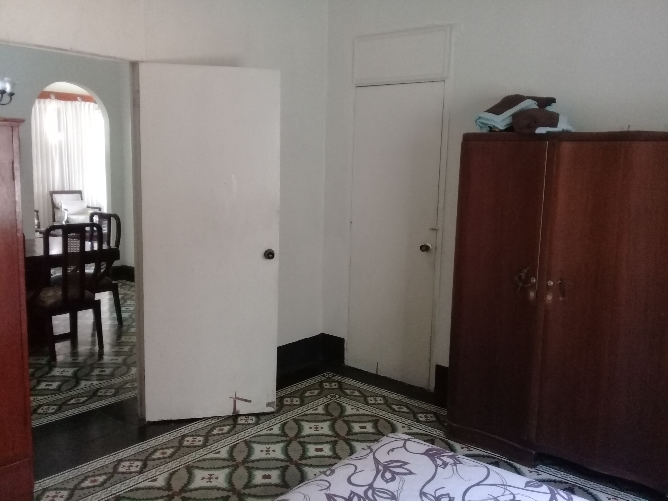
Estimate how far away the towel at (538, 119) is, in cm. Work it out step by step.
Edge pixels: (512, 122), (559, 116)
True size ≈ 24.9 cm
Apparent size = √((559 − 512)² + (122 − 116)²) = 47 px
Focal length ≈ 600 px
Distance = focal length × true size / apparent size = 600 × 24.9 / 47 = 317.9 cm
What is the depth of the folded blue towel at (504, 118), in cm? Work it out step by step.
Edge pixels: (475, 124), (537, 106)
True size ≈ 35.2 cm
Apparent size = √((537 − 475)² + (124 − 106)²) = 65 px
Distance = focal length × true size / apparent size = 600 × 35.2 / 65 = 324.9 cm
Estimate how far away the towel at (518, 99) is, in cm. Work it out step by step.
Edge pixels: (485, 110), (555, 101)
True size ≈ 38.5 cm
Apparent size = √((555 − 485)² + (110 − 101)²) = 71 px
Distance = focal length × true size / apparent size = 600 × 38.5 / 71 = 325.4 cm
